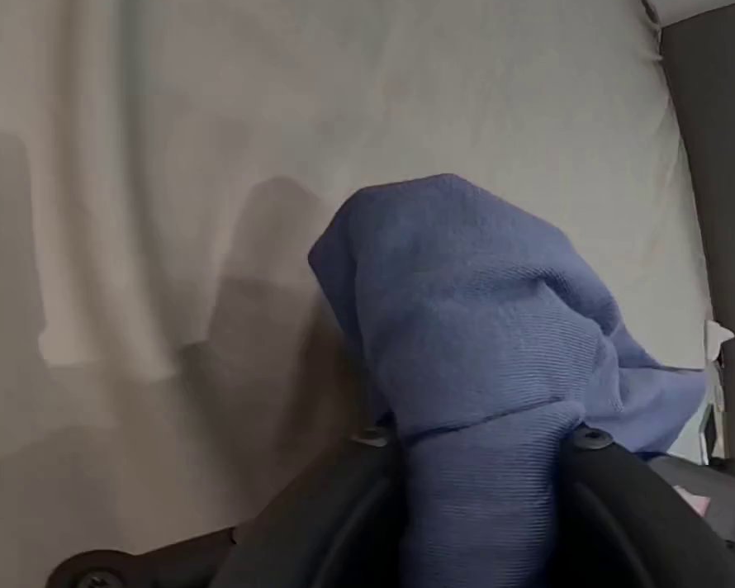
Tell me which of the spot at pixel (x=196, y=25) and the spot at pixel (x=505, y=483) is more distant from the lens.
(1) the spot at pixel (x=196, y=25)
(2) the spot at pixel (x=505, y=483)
1
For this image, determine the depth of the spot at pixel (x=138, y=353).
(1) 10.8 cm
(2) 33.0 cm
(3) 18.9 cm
1
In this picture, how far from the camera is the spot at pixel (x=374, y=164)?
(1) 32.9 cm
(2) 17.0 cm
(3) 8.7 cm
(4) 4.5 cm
2
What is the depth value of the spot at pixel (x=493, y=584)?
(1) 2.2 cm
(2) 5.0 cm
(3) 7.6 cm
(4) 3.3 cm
3
